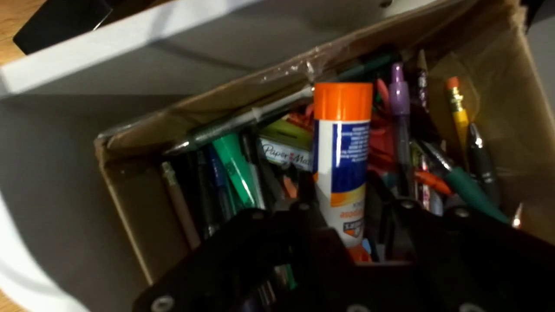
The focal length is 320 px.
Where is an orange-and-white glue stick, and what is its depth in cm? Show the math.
Location: (343, 138)
Edges: (312, 170), (365, 172)
Span in the image = sqrt((365 - 312)^2 + (172 - 170)^2) = 53 px
Real span: about 2.3 cm
Depth = focal length * real span / span in the image = 320 * 2.3 / 53 = 13.9 cm
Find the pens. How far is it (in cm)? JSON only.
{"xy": [400, 103], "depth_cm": 16.6}
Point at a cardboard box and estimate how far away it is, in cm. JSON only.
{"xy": [136, 194], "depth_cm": 15.8}
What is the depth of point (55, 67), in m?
0.126
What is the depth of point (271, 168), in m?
0.175
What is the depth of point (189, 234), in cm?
18.3
